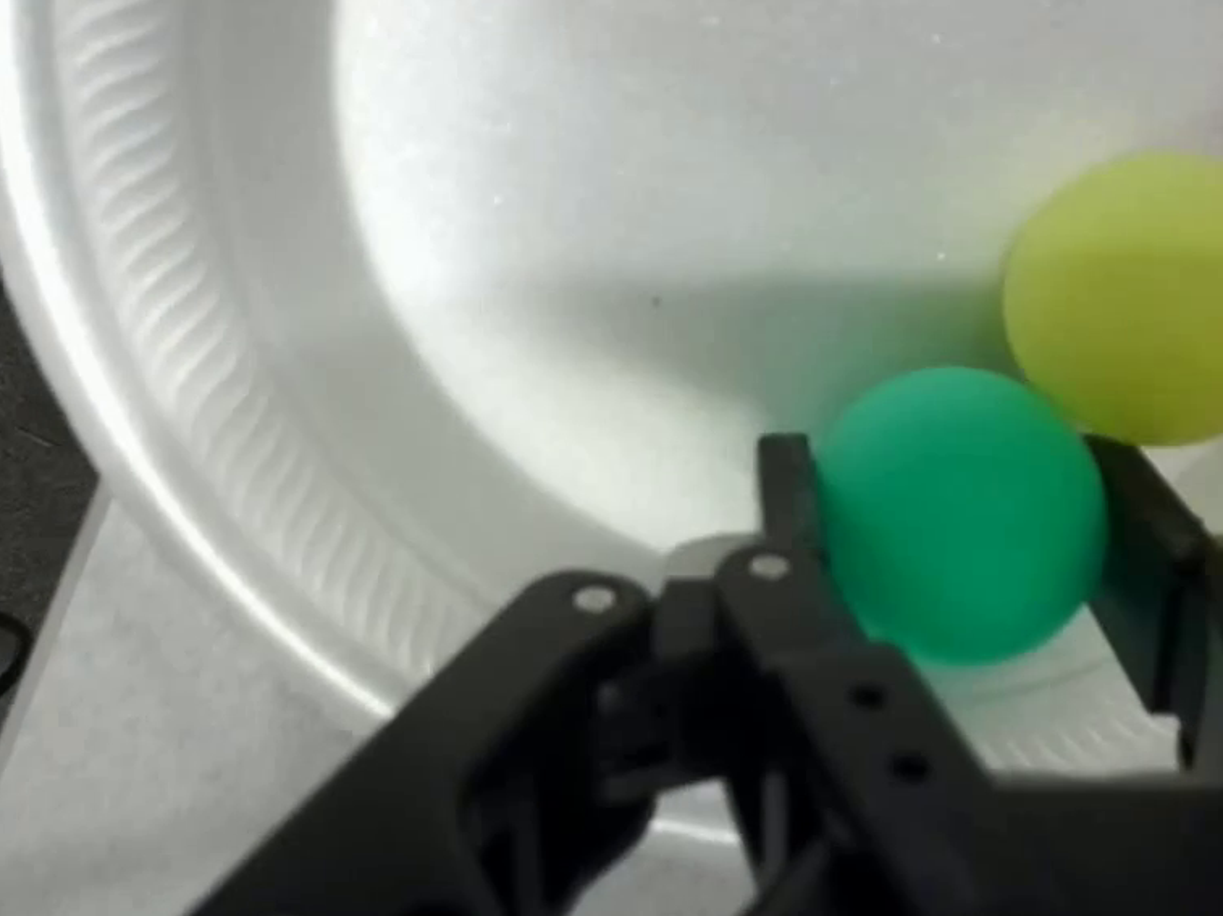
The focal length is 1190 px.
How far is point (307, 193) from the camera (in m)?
0.163
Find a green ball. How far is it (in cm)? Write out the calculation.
Position in the image: (962, 519)
Edge pixels: (949, 367), (976, 664)
Span in the image = √((976 − 949)² + (664 − 367)²) = 298 px
Actual span ≈ 3.7 cm
Depth = focal length × actual span / span in the image = 1190 × 3.7 / 298 = 14.8 cm
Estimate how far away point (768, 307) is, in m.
0.179
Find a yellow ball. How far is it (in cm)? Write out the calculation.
Position in the image: (1162, 296)
Edge pixels: (1165, 152), (1165, 446)
Span in the image = 446 − 152 = 294 px
Actual span ≈ 3.9 cm
Depth = focal length × actual span / span in the image = 1190 × 3.9 / 294 = 15.8 cm
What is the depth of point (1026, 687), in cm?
19.5
